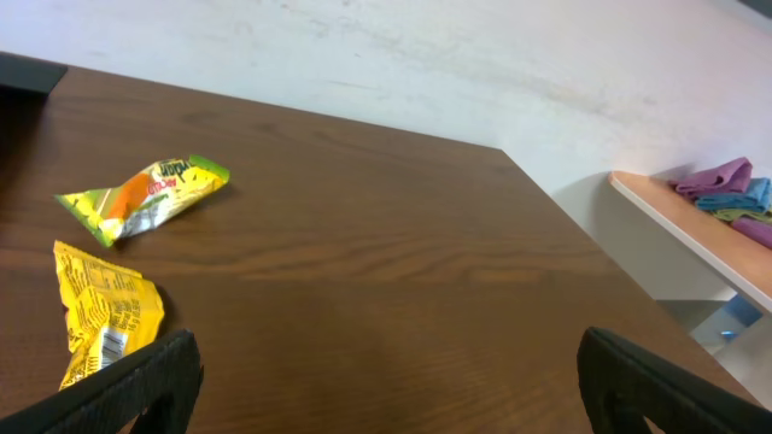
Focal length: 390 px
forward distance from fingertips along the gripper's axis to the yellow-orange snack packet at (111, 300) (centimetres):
10.2
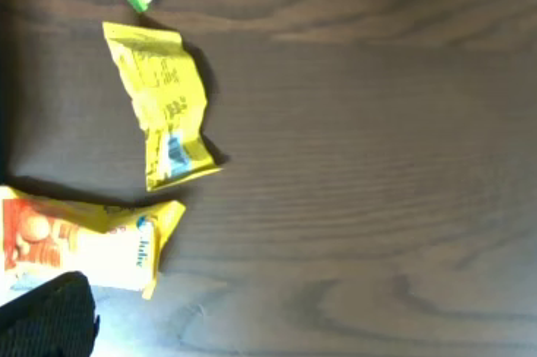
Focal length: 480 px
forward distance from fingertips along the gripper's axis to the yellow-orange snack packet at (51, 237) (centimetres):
16.2
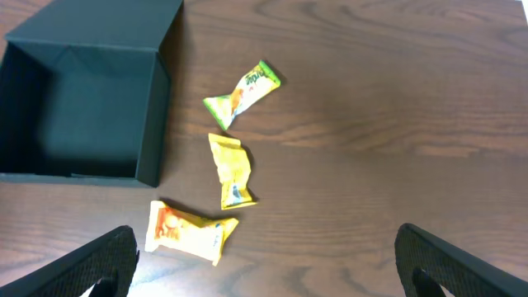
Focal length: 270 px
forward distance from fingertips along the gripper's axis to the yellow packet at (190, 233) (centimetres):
20.1
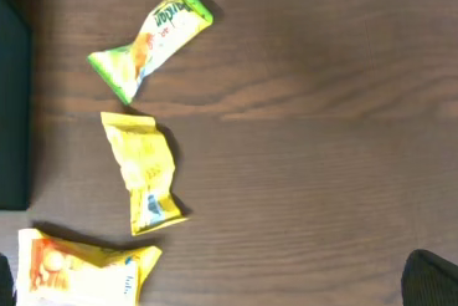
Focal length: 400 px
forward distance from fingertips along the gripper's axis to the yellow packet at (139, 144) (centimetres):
24.8
